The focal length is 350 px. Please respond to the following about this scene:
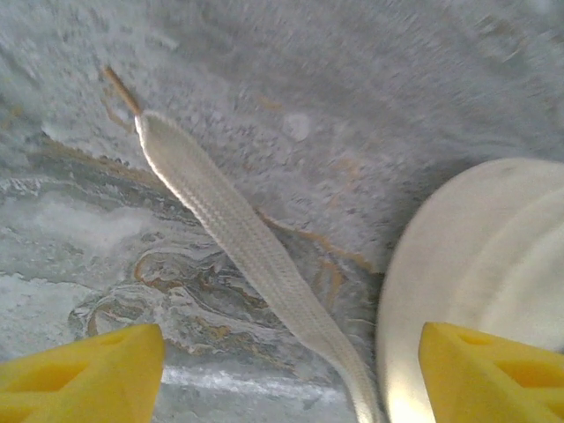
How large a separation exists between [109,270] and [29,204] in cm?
3.4

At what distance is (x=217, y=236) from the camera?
129 mm

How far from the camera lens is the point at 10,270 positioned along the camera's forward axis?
0.117 m

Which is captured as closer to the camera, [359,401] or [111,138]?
[111,138]

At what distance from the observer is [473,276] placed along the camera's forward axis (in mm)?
111

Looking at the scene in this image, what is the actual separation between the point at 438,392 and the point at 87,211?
0.120 metres

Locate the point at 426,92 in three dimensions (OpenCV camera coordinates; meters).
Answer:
(0.057, -0.048, 0.138)

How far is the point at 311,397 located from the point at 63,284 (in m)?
0.107

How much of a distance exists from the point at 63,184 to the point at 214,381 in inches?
3.62

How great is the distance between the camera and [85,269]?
0.121 metres

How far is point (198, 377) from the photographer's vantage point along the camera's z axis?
135 millimetres

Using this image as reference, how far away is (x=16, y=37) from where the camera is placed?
0.356 ft

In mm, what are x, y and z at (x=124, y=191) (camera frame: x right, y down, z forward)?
(-57, -7, 121)

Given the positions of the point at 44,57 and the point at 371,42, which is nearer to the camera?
the point at 44,57

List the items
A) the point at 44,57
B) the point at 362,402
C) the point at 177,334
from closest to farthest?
the point at 44,57
the point at 177,334
the point at 362,402

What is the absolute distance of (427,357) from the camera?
0.289 feet

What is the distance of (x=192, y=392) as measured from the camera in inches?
5.32
